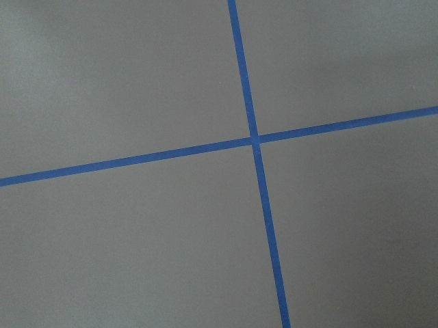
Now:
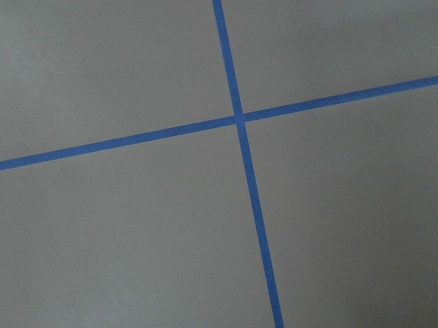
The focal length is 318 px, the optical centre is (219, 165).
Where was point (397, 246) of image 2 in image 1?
[398, 262]
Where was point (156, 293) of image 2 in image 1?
[173, 300]
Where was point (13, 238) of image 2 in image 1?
[42, 243]
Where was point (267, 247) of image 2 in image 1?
[277, 259]
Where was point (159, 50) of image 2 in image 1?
[184, 78]
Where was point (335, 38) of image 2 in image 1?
[342, 71]
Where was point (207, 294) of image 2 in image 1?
[220, 302]
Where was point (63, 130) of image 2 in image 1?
[95, 145]
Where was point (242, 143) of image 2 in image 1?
[257, 162]
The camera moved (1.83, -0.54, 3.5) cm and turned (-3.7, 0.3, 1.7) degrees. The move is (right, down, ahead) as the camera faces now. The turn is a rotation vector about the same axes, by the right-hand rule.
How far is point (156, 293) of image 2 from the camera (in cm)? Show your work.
Match in image 1: (173, 300)
Lens distortion: small
With the camera's turn undone = (173, 300) rotated by (3.7, -0.3, -1.7) degrees = (176, 278)
Parallax in x = 176 - 156 = 20 px
Pixels from centre = 176 - 219 = -43 px
Depth = (focal length · move right - pixels from centre · move ahead) / parallax = (318 · 1.83 - (-43) · 3.5) / 20 = (581.94 - (-150.5)) / 20 = 732.44 / 20 = 36.6 cm
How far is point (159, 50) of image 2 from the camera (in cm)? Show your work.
Match in image 1: (184, 78)
Lens distortion: small
With the camera's turn undone = (184, 78) rotated by (3.7, -0.3, -1.7) degrees = (179, 57)
Parallax in x = 179 - 159 = 20 px
Pixels from centre = 179 - 219 = -40 px
Depth = (focal length · move right - pixels from centre · move ahead) / parallax = (318 · 1.83 - (-40) · 3.5) / 20 = (581.94 - (-140)) / 20 = 721.94 / 20 = 36.1 cm
